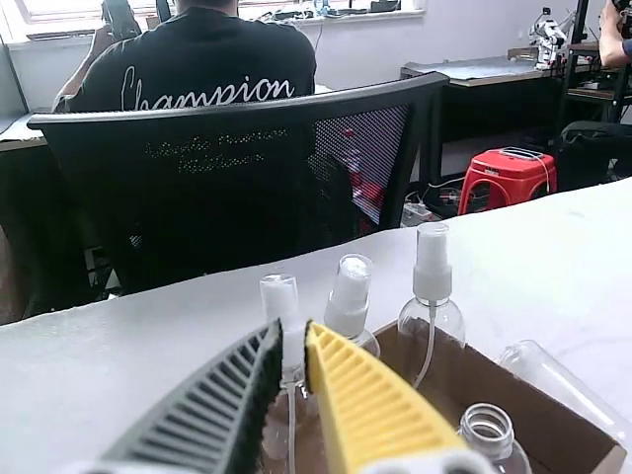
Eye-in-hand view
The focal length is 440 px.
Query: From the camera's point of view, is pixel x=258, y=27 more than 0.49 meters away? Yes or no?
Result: yes
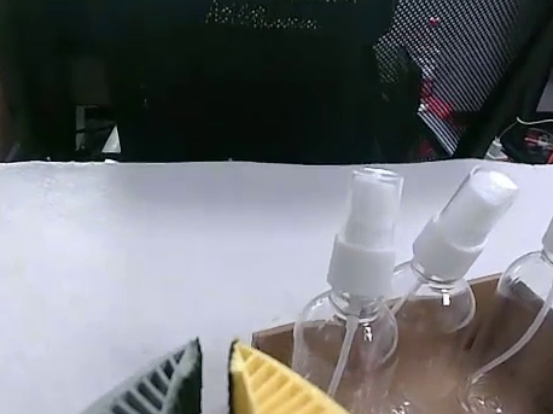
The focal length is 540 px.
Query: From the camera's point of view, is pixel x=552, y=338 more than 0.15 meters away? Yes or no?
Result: yes
